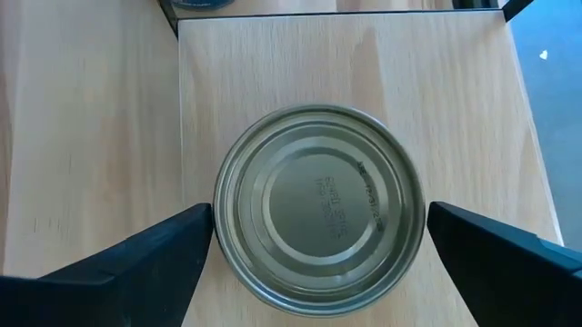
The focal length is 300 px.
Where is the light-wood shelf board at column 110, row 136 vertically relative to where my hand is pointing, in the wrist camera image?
0.5 cm up.

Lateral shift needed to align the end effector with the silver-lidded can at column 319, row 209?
0.2 cm left.

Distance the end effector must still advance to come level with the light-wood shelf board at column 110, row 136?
Roughly 8.9 cm.

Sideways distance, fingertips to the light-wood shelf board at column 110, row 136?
13.3 cm left.

